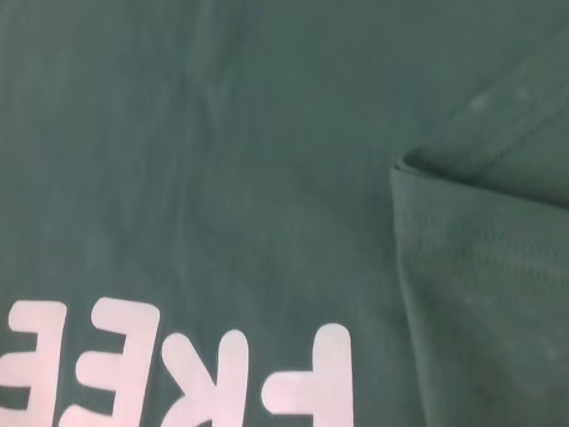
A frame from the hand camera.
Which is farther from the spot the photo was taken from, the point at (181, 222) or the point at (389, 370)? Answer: the point at (181, 222)
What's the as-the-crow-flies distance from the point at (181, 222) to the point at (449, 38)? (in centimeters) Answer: 11.4 cm
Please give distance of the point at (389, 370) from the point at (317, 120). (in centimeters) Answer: 9.0 cm
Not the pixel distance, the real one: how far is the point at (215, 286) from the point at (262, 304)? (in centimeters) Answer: 2.0 cm
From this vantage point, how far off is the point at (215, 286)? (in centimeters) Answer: 26.3 cm
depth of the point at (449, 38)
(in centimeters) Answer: 25.1 cm
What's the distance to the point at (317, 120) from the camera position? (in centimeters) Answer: 26.5 cm
